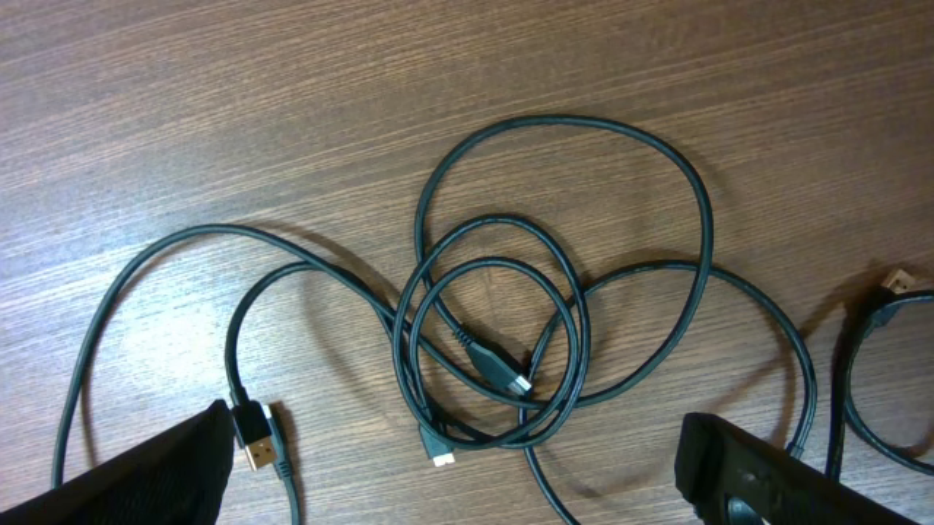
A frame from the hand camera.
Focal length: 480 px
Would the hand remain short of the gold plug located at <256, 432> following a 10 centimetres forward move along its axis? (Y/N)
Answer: Y
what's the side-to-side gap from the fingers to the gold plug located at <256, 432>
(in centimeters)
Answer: 12.0 centimetres left
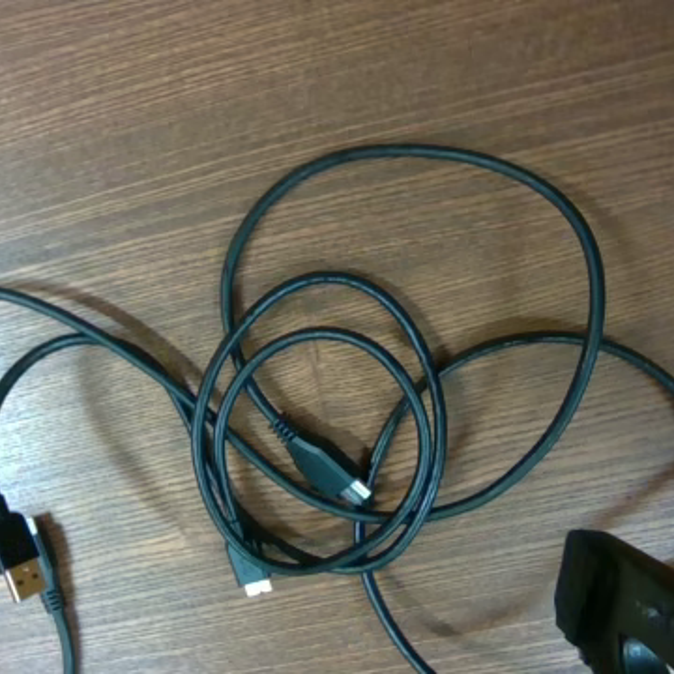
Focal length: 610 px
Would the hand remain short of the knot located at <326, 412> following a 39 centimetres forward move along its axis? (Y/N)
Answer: N
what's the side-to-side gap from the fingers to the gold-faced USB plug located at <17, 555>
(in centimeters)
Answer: 12.0 centimetres left
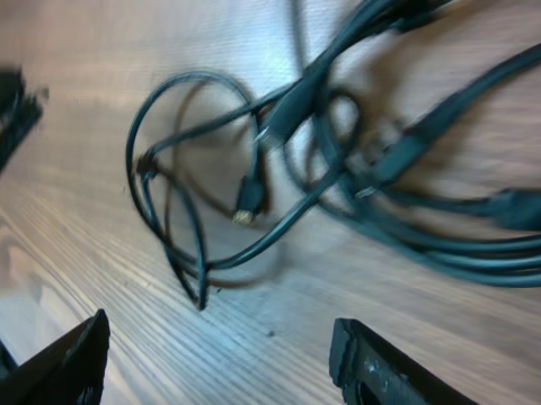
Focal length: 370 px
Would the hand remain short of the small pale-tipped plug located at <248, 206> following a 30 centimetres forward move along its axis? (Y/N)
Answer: N
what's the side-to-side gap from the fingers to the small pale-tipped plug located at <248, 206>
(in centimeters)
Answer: 1.3 centimetres right
